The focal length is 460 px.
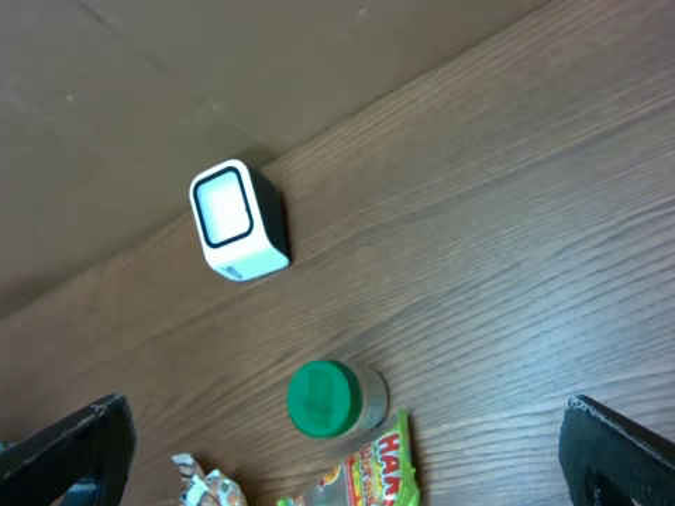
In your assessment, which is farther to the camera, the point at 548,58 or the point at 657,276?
the point at 548,58

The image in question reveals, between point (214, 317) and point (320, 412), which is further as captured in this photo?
point (214, 317)

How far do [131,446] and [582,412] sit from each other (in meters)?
0.092

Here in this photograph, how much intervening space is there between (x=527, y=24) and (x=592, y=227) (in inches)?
9.45

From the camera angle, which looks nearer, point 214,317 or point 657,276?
point 657,276

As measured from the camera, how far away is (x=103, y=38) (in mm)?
421

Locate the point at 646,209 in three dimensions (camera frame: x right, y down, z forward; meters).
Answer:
(0.265, -0.037, 0.386)

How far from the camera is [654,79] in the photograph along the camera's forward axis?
0.411 metres

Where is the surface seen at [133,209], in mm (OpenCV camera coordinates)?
(-294, -63, 661)

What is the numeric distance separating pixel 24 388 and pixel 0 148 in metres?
0.444

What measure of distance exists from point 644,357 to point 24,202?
2.348 feet

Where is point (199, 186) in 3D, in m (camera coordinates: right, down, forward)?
(-0.163, -0.078, 0.541)

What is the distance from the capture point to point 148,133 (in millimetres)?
537

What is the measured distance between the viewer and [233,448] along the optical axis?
0.526 meters

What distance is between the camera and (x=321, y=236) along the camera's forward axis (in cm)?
54.6

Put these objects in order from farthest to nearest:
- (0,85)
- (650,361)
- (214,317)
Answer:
(214,317) > (0,85) > (650,361)

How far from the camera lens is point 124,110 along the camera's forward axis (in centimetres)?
50.0

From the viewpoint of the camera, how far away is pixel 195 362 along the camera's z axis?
1.938ft

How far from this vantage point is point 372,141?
54.7 cm

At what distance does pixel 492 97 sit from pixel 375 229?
0.616 feet

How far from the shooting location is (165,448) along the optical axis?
1.889 feet

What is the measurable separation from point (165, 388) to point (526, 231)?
484 mm

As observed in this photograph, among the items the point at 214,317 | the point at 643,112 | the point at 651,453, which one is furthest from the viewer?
the point at 214,317
